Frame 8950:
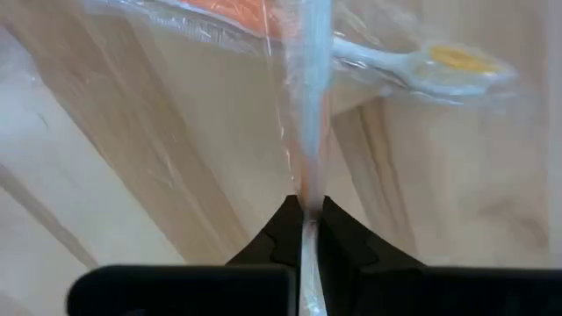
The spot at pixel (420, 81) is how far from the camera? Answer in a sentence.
Relative to the camera, the spot at pixel (420, 81) sits at a depth of 10.7 centimeters.
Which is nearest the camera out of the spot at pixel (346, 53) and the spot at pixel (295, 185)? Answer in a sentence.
The spot at pixel (346, 53) and the spot at pixel (295, 185) differ in depth, and the closer of them is the spot at pixel (346, 53).
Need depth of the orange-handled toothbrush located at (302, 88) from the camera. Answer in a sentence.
The orange-handled toothbrush located at (302, 88) lies at roughly 10.6 centimeters from the camera.
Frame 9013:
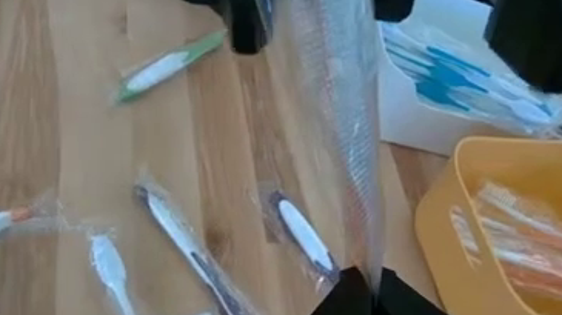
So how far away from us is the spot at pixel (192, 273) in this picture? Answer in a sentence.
The distance between the lens and the spot at pixel (192, 273) is 31.5 centimeters.
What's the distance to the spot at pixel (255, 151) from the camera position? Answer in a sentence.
The camera sees the spot at pixel (255, 151) at a depth of 38.9 centimeters.
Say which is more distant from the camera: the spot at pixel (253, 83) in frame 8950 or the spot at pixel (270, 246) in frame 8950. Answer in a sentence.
Of the spot at pixel (253, 83) in frame 8950 and the spot at pixel (270, 246) in frame 8950, the one farther from the camera is the spot at pixel (253, 83) in frame 8950.
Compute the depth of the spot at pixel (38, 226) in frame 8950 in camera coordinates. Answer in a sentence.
In camera coordinates, the spot at pixel (38, 226) in frame 8950 has a depth of 12.3 centimeters.
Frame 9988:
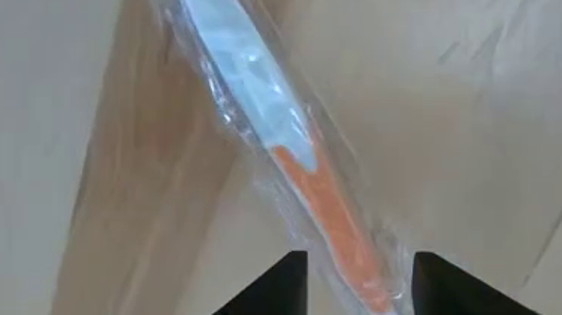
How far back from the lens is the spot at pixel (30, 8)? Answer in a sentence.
The spot at pixel (30, 8) lies at roughly 12.6 centimeters from the camera.
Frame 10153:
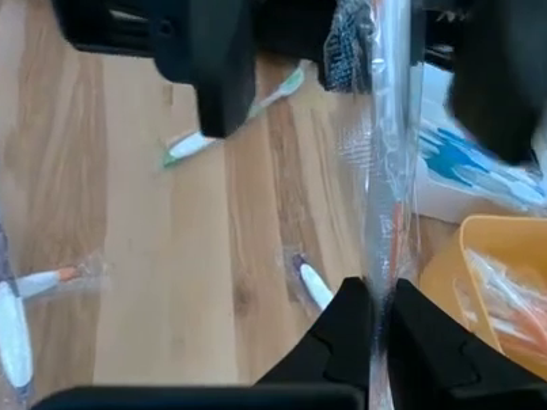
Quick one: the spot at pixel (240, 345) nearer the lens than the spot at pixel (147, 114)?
yes
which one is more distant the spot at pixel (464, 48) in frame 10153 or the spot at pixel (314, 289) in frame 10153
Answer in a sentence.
Between the spot at pixel (464, 48) in frame 10153 and the spot at pixel (314, 289) in frame 10153, the object deeper in the scene is the spot at pixel (314, 289) in frame 10153.
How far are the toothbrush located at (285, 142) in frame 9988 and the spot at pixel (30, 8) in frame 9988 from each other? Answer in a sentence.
A string stretched from the toothbrush located at (285, 142) in frame 9988 to the spot at pixel (30, 8) in frame 9988 would measure 7.1 centimeters.
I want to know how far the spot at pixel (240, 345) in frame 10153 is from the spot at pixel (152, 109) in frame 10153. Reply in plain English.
Straight-line distance, the spot at pixel (240, 345) in frame 10153 to the spot at pixel (152, 109) in frame 10153: 21.3 centimeters.
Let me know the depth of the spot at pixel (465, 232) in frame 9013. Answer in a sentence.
The spot at pixel (465, 232) in frame 9013 has a depth from the camera of 33.2 centimeters.
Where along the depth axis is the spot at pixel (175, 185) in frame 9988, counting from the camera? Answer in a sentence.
The spot at pixel (175, 185) in frame 9988 appears at a camera distance of 13.7 centimeters.
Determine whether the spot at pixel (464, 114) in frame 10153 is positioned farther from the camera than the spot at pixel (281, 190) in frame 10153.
no
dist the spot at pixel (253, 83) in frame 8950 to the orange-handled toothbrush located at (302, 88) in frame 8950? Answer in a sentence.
Between the spot at pixel (253, 83) in frame 8950 and the orange-handled toothbrush located at (302, 88) in frame 8950, the distance is 1.8 centimeters.
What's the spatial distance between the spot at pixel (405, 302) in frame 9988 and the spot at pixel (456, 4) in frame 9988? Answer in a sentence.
Going straight from the spot at pixel (405, 302) in frame 9988 to the spot at pixel (456, 4) in frame 9988 covers 8.5 centimeters.
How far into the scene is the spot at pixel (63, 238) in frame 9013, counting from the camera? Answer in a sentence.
The z-distance from the camera to the spot at pixel (63, 238) in frame 9013 is 30.1 centimeters.
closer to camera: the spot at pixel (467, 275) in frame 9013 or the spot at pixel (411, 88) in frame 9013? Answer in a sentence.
Weighing the spot at pixel (467, 275) in frame 9013 against the spot at pixel (411, 88) in frame 9013 for camera distance, the nearer is the spot at pixel (467, 275) in frame 9013.
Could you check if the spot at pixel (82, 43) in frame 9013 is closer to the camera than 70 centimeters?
yes
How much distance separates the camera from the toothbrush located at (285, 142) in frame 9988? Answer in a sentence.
The toothbrush located at (285, 142) in frame 9988 lies at roughly 13.1 centimeters from the camera.
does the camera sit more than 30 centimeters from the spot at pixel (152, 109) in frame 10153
yes
